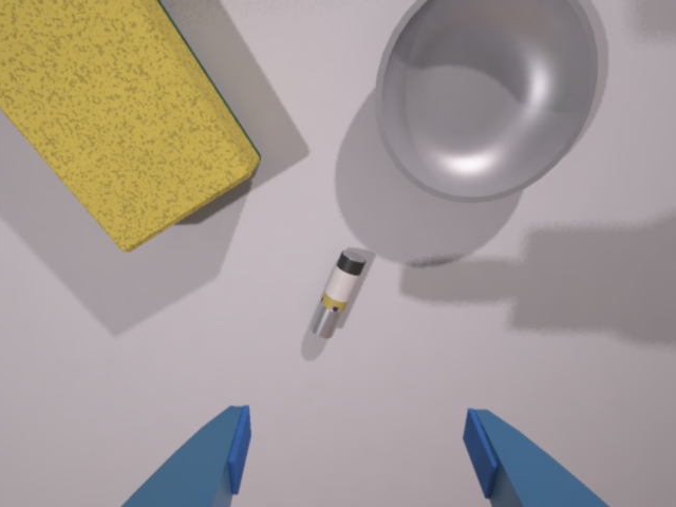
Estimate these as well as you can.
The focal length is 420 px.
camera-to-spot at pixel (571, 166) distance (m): 0.222
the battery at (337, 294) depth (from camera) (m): 0.225
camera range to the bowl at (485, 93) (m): 0.202
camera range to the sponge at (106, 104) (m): 0.159
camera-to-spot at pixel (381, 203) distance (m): 0.222
